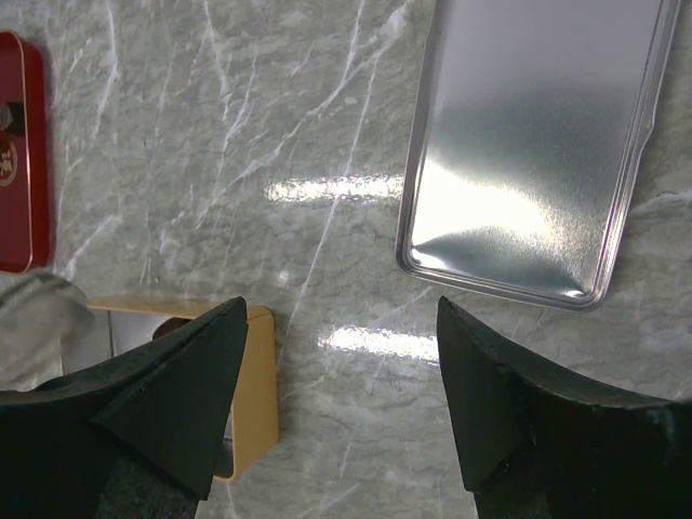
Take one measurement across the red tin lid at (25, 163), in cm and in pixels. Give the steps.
Physical span ~ 22.9 cm
Edge pixels: (25, 41), (25, 270)
Apparent span = 270 - 41 = 229 px
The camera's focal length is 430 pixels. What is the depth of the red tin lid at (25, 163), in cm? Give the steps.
Depth = focal length * physical span / apparent span = 430 * 22.9 / 229 = 43.0 cm
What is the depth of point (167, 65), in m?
0.349
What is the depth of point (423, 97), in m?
0.260
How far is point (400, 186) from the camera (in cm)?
27.3
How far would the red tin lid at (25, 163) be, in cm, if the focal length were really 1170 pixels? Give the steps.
Depth = focal length * physical span / apparent span = 1170 * 22.9 / 229 = 117.0 cm
